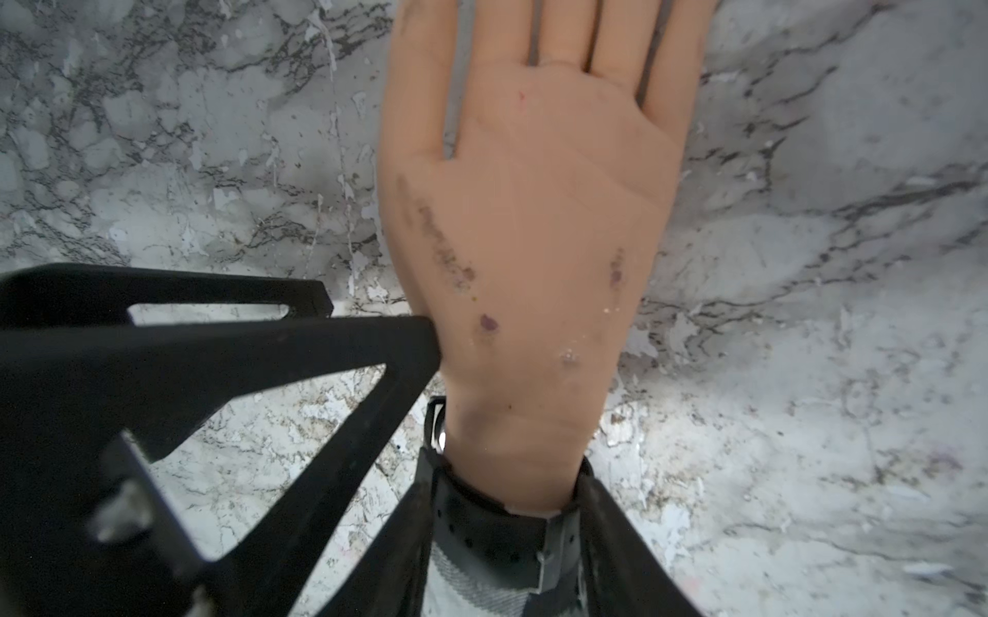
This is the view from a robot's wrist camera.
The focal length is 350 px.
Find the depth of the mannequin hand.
90 millimetres
